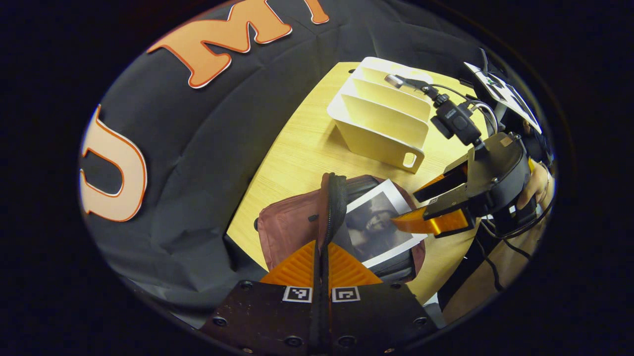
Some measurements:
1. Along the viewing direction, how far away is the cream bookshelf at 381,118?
around 36.1 centimetres
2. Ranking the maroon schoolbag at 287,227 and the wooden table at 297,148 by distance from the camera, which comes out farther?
the wooden table
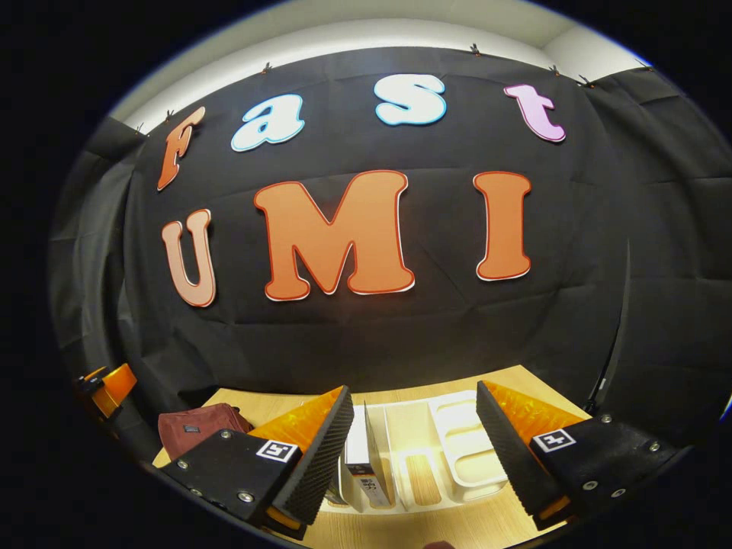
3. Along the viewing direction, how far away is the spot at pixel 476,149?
around 47.3 centimetres
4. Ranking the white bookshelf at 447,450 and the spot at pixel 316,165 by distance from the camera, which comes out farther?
the spot at pixel 316,165
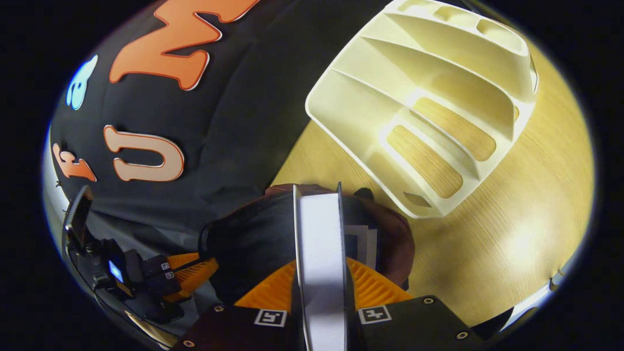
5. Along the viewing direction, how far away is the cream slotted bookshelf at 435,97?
around 26.0 centimetres
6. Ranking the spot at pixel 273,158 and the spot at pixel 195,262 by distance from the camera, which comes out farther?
the spot at pixel 273,158
